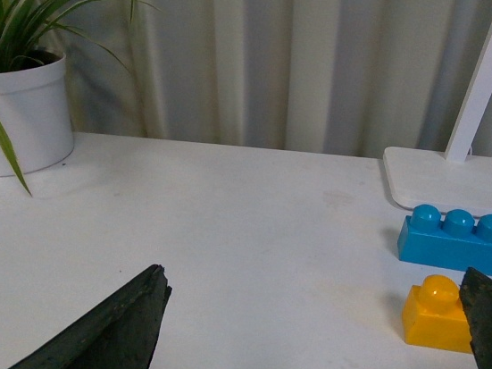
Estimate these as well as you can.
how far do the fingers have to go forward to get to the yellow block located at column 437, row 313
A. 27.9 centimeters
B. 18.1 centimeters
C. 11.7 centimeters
C.
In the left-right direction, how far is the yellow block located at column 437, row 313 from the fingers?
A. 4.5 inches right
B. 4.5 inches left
A.
